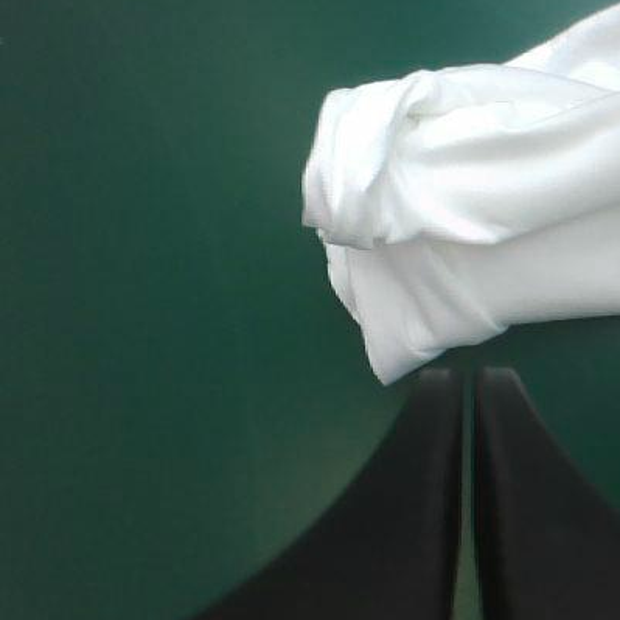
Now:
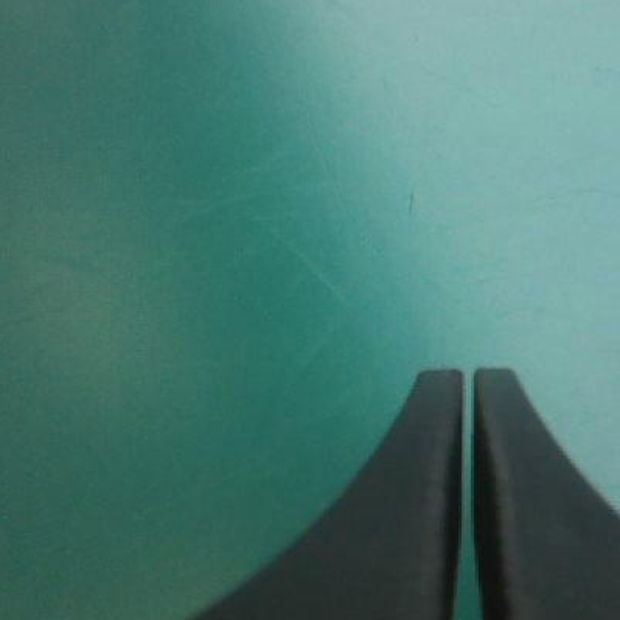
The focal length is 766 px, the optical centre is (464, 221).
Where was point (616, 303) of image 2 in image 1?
out of view
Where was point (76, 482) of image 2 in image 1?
out of view
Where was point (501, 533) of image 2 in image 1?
on the gripper
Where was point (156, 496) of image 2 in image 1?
out of view
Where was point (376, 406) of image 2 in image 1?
out of view
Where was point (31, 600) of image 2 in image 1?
out of view
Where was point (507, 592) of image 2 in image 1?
on the gripper
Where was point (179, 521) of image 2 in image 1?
out of view
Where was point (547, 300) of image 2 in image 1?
out of view
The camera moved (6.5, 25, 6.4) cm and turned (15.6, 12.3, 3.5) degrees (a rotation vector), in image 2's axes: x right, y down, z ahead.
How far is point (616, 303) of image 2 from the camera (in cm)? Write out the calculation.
In image 1: out of view, so can't triangulate
Depth ≈ 20.5 cm
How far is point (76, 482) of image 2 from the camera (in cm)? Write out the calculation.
In image 1: out of view, so can't triangulate
Depth ≈ 19.9 cm
